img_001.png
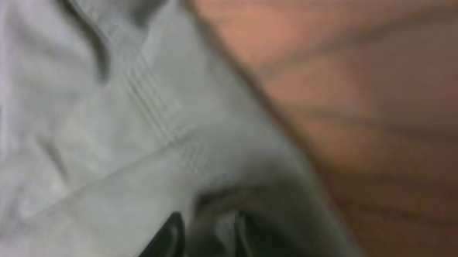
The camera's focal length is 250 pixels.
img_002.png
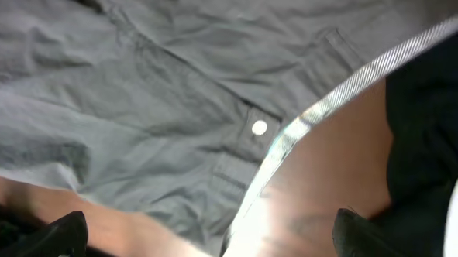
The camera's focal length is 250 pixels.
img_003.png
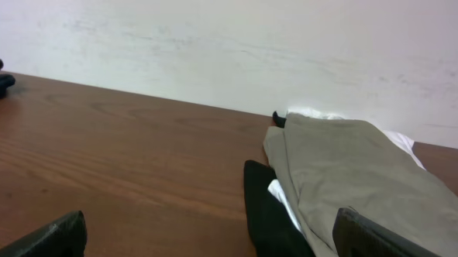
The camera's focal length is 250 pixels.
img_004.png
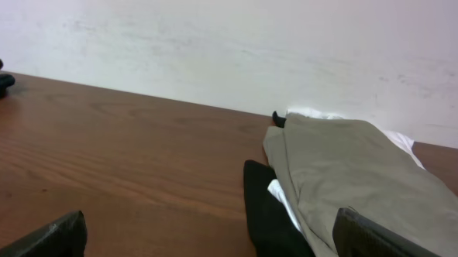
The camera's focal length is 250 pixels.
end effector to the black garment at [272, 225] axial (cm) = 17
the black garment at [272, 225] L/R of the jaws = right
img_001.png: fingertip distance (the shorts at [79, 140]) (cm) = 10
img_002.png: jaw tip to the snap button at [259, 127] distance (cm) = 23
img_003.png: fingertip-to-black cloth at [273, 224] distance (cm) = 24
